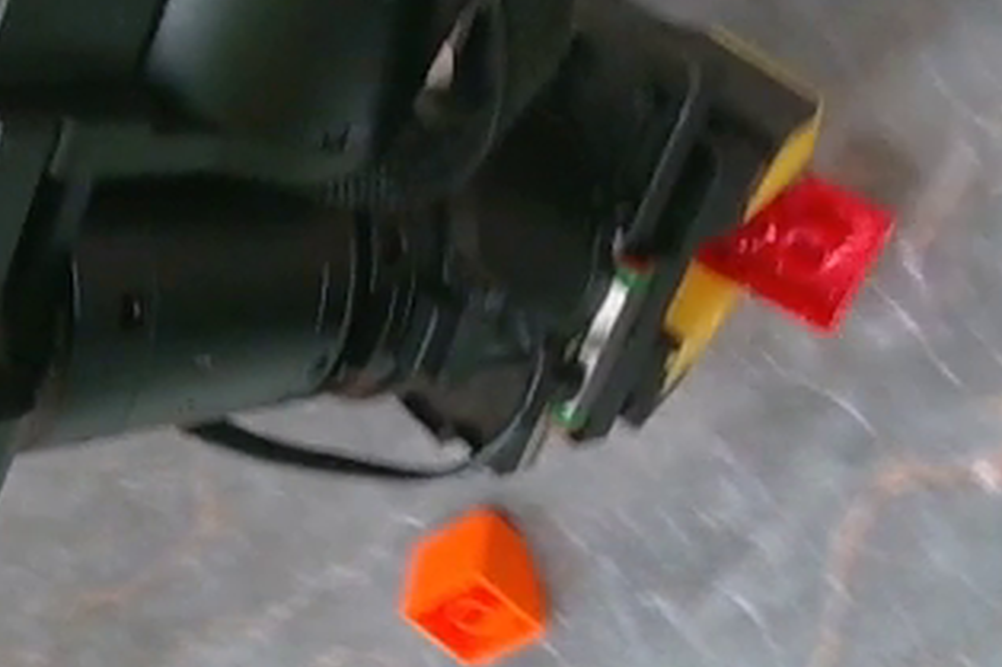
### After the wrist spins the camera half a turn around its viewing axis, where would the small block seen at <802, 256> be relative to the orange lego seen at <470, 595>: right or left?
left

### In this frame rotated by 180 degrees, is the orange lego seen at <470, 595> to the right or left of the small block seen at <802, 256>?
right

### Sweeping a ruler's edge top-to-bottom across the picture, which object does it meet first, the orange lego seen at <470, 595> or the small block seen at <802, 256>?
the small block

